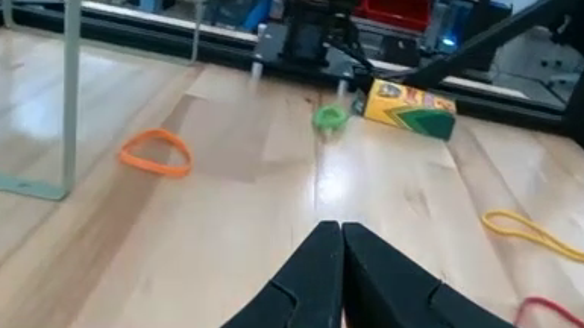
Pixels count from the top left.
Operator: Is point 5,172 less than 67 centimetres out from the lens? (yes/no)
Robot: Yes.
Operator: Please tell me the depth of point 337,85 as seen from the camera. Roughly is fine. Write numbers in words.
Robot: Sixty centimetres.
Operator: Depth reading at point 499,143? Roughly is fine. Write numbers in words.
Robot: Fifty-five centimetres.
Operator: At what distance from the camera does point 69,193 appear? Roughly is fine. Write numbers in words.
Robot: Thirty-two centimetres.
